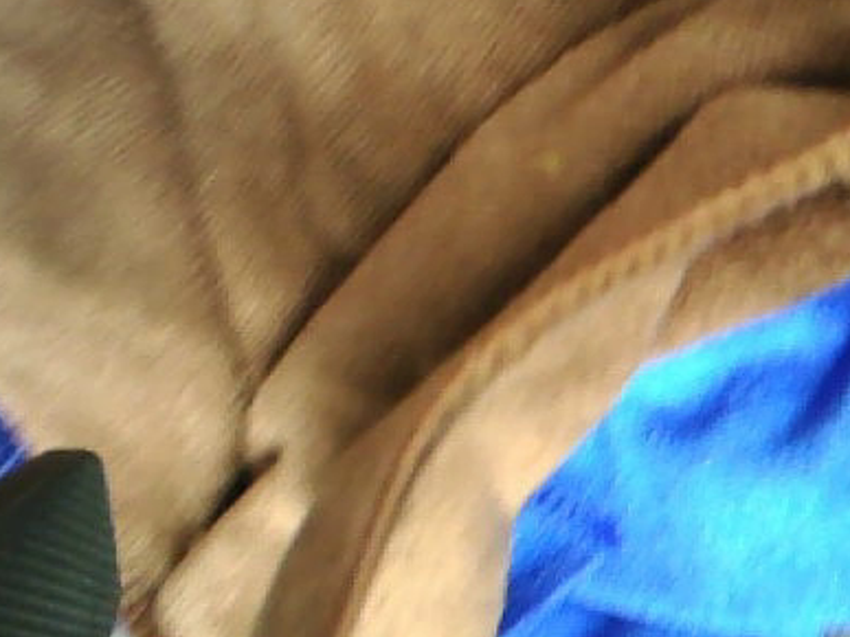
Which side edge of the image, right or left, would the blue cloth seen at (783, 484) reach if pushed sideways along the longest route out?
[1] right [2] left
2
Say the blue cloth seen at (783, 484) is blown leftward. Does it drift toward the edge or the middle of the image?
[1] the edge [2] the middle
2
